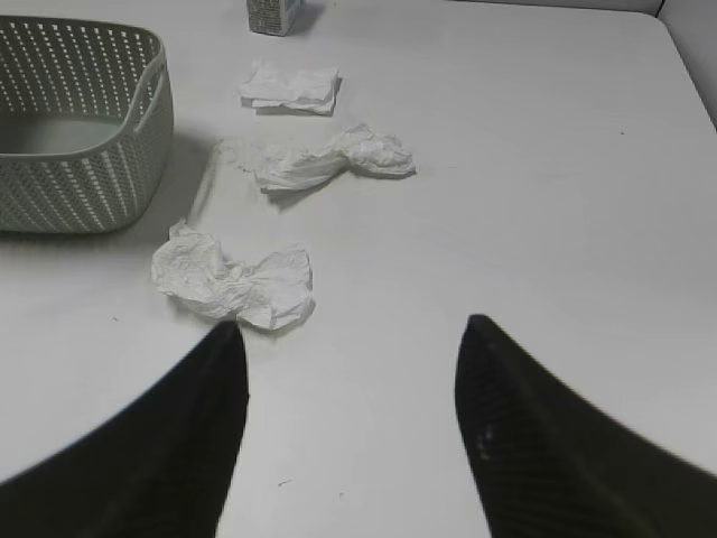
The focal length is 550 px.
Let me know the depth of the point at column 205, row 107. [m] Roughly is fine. 0.49
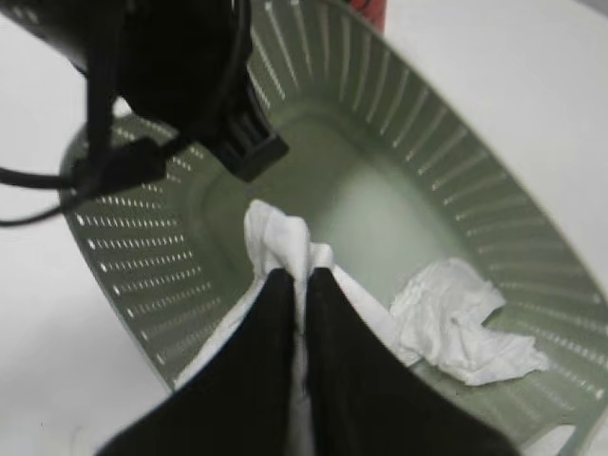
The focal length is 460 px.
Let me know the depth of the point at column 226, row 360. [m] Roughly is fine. 0.08
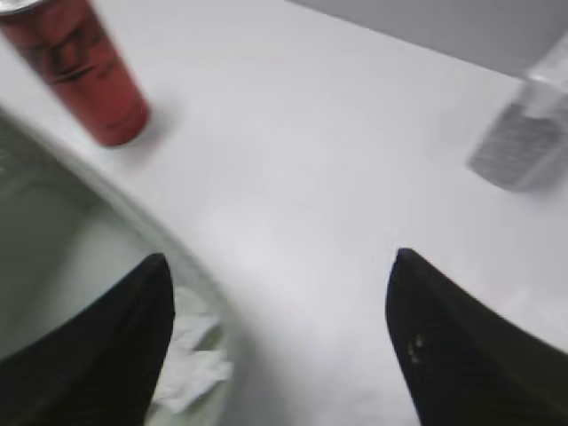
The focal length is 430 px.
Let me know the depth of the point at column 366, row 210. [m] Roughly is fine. 0.31
